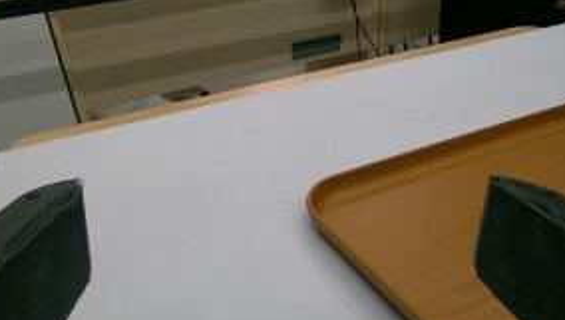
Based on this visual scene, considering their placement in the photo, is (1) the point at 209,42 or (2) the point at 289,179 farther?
(1) the point at 209,42

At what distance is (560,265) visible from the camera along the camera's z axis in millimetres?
79

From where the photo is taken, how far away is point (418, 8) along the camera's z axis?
170.0 cm

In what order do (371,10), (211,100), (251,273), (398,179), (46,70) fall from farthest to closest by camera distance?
(371,10) > (46,70) > (211,100) > (398,179) > (251,273)

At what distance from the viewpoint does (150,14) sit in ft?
4.30

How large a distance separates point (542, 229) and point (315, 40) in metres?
1.57

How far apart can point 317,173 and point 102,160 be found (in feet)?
0.60

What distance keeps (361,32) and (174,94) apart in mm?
728

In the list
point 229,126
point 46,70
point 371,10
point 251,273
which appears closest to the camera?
point 251,273

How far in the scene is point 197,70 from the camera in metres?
1.45

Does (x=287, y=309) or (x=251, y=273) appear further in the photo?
(x=251, y=273)

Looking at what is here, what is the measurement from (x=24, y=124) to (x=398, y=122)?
1211 mm

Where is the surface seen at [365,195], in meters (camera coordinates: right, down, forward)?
(0.051, 0.023, 0.279)

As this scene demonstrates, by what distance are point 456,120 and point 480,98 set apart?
0.06m

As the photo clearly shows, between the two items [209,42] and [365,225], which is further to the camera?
[209,42]

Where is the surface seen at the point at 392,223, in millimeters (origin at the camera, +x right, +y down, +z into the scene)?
(62, 36, 253)

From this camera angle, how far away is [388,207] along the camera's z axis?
26.6 cm

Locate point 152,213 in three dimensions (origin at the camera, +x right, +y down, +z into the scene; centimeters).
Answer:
(-8.6, 3.6, 27.8)

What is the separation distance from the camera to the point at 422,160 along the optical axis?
0.31 metres

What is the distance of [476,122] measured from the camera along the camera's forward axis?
0.38 m

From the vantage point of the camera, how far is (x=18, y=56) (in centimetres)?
115.5

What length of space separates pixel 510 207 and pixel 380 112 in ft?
1.06

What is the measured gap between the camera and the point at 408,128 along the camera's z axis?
37.3cm
